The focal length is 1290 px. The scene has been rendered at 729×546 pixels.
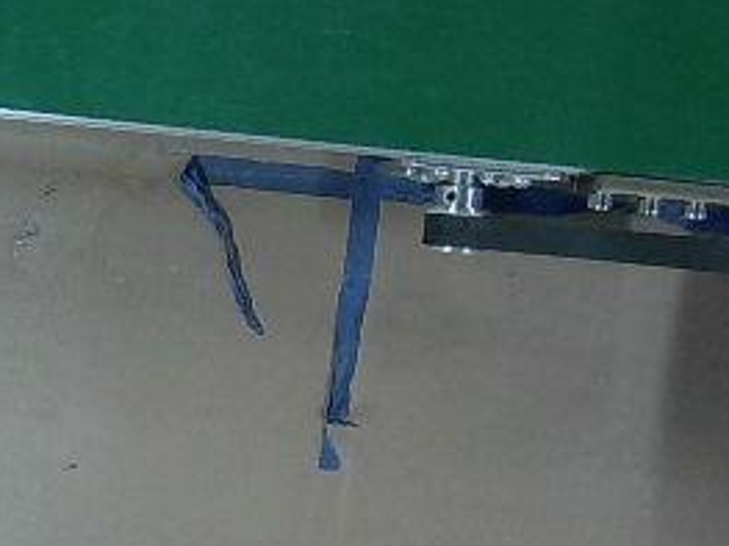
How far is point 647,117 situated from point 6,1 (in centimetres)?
19.2

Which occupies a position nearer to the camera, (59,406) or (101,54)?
(101,54)

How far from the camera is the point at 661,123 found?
40.1 centimetres

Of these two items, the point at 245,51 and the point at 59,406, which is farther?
the point at 59,406

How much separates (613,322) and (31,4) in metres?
0.230

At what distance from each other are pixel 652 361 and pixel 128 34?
8.66 inches

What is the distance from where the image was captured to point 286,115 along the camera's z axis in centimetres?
38.8

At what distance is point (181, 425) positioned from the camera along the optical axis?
456mm

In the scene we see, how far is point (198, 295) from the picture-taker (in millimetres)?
455

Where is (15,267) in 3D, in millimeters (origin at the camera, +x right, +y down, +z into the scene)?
(-123, -3, 447)

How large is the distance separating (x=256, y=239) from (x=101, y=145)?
64mm

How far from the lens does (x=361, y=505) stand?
0.464 metres

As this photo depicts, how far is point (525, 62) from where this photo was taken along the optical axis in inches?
15.60

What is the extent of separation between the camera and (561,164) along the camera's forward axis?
1.302ft

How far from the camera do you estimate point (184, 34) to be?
1.262 ft

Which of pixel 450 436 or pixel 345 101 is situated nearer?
pixel 345 101

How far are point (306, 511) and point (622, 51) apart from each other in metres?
0.189

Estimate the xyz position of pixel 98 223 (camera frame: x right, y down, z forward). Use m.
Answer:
(-0.093, -0.018, 0.450)

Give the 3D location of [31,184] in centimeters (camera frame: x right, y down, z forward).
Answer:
(-11.6, -3.2, 44.7)

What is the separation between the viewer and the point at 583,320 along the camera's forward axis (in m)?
0.472
